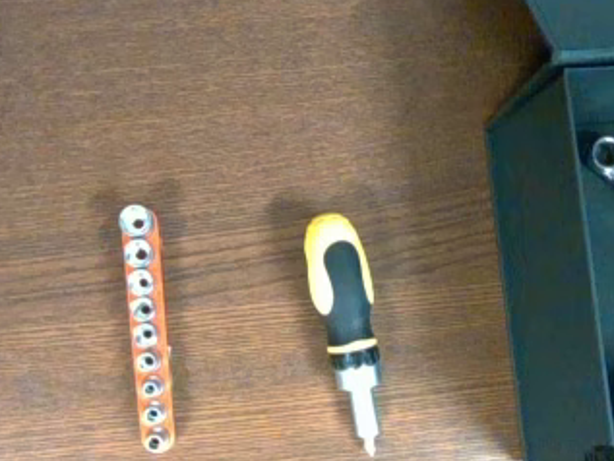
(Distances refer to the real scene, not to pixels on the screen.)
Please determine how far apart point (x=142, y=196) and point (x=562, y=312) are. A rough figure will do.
Approximately 21 cm.
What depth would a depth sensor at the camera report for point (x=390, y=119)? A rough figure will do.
Approximately 34 cm.
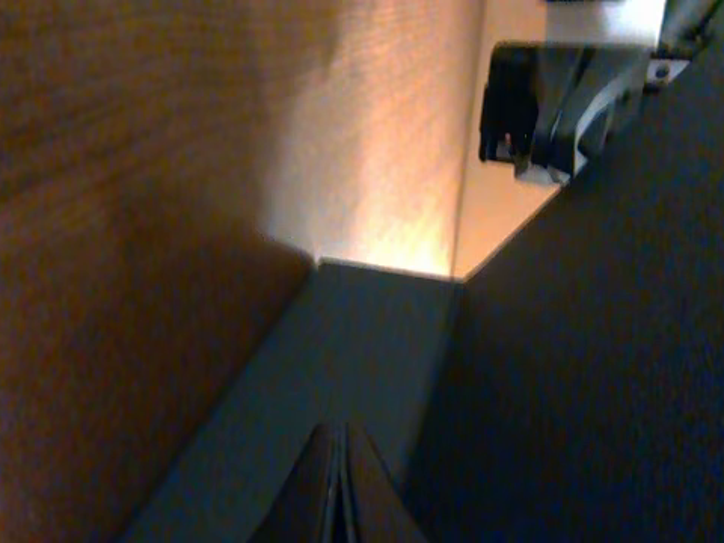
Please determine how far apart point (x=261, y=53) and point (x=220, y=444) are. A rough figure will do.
Approximately 15 cm.
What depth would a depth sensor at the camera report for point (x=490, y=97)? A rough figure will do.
Approximately 27 cm.
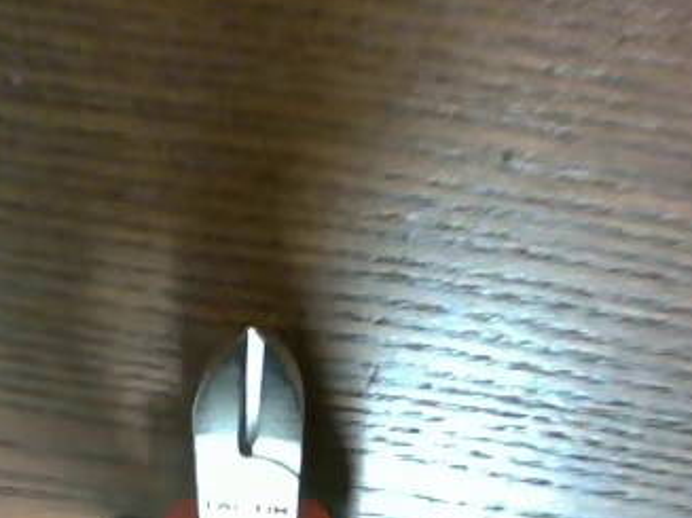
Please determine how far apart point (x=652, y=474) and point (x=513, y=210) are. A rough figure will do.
Approximately 5 cm.
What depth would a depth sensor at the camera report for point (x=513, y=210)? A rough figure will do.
Approximately 8 cm.
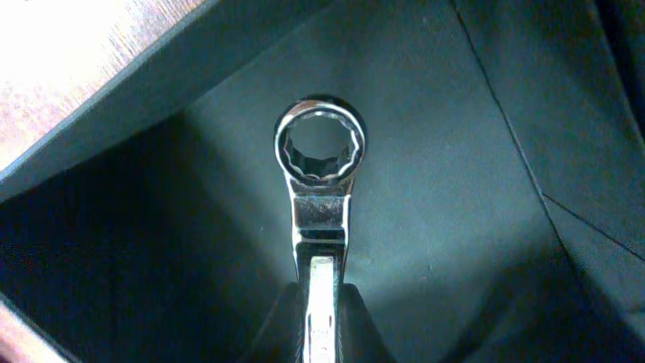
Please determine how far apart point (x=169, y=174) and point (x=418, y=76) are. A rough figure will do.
Approximately 13 cm.
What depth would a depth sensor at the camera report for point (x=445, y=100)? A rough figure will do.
Approximately 14 cm.
